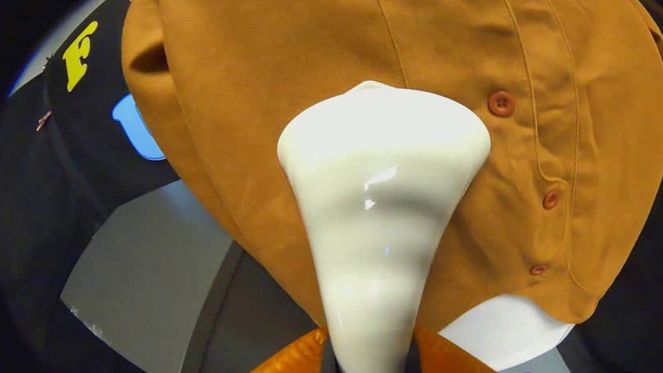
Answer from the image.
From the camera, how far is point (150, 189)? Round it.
85 cm
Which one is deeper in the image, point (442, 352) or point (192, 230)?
Point (192, 230)
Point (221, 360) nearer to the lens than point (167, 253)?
Yep
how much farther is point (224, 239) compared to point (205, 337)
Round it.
7 cm
